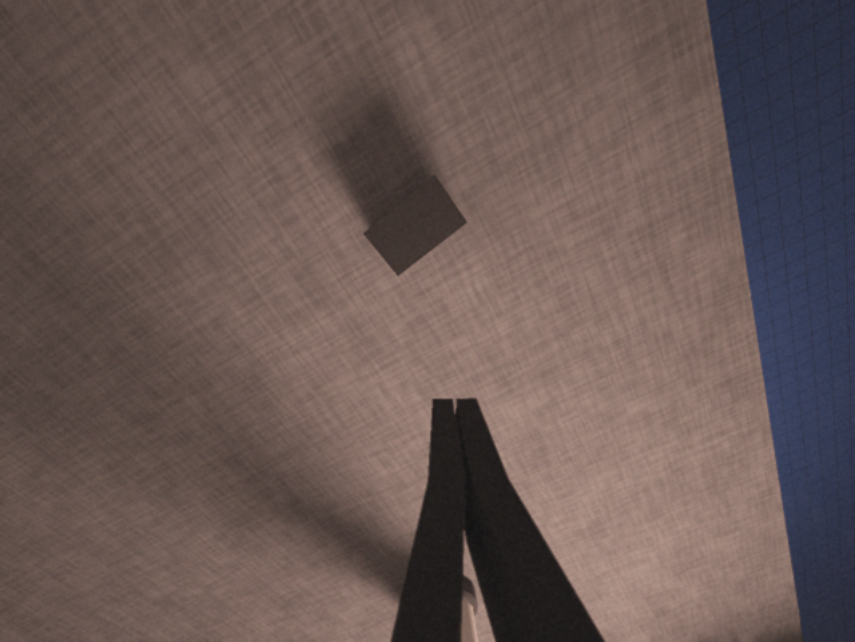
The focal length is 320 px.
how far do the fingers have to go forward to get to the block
5 inches
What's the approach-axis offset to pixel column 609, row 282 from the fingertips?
7 inches
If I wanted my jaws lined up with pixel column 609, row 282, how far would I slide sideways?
right: 6 inches
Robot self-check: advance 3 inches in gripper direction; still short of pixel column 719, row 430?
yes
